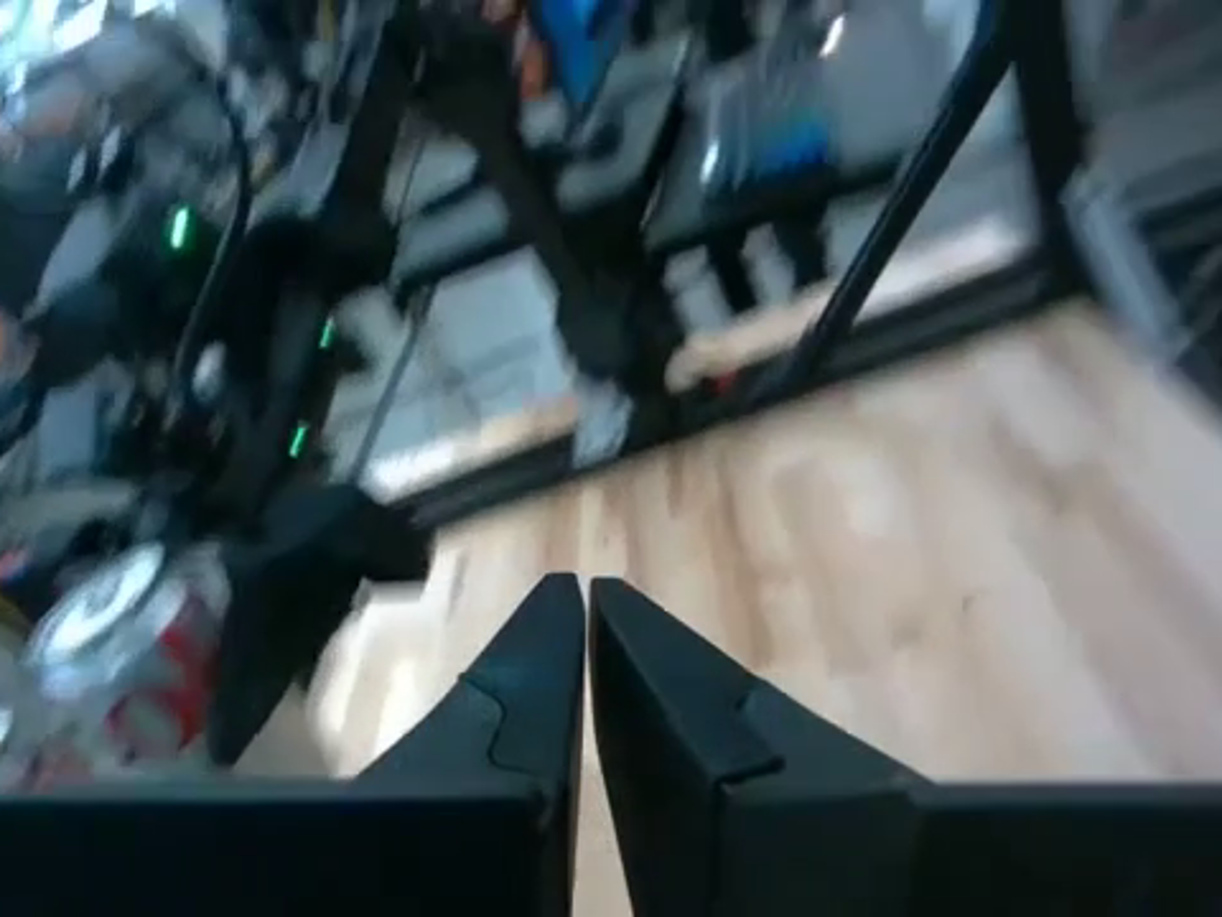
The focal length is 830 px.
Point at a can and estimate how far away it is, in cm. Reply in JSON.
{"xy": [126, 638], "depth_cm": 29.5}
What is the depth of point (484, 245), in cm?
110.7
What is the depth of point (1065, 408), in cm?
58.8
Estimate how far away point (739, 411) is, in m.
0.756
